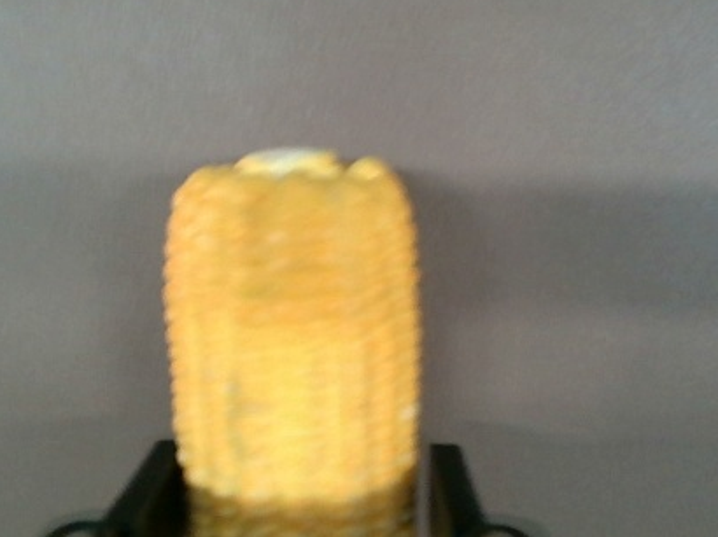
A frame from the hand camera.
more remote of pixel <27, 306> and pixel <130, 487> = pixel <27, 306>
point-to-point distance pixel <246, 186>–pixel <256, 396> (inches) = 1.5
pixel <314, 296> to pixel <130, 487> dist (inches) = 2.2
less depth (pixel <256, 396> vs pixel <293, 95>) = pixel <256, 396>
